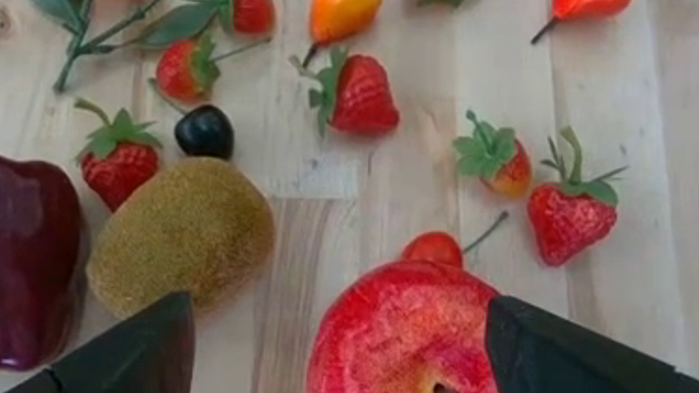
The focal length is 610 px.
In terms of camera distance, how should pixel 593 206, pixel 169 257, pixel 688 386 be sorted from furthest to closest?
pixel 593 206 > pixel 169 257 > pixel 688 386

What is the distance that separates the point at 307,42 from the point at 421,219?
9.7cm

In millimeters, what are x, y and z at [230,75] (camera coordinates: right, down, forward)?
(-55, -55, 275)

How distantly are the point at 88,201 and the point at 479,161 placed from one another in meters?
0.169

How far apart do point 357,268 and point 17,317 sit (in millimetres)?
133

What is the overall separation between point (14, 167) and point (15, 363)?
0.071 metres

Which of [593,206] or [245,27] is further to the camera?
[245,27]

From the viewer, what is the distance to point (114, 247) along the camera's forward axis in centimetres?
20.7

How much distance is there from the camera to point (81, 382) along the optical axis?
0.222ft

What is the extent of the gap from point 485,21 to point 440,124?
55 millimetres

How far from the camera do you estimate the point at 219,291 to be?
21.4 centimetres

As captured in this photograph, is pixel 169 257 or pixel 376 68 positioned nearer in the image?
pixel 169 257

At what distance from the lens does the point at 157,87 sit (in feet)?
0.889

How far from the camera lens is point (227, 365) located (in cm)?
24.6

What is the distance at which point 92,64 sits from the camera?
0.895 ft

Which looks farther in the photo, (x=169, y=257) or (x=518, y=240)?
(x=518, y=240)

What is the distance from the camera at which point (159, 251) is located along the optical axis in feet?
0.672

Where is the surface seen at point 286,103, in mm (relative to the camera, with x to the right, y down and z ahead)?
(-29, -42, 273)

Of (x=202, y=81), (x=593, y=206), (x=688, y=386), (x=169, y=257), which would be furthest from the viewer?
(x=202, y=81)

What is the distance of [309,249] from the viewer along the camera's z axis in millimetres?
259

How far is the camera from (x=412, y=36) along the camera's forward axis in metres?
0.284

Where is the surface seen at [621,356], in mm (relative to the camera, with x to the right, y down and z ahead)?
(36, 21, 83)

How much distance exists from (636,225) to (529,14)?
0.106m
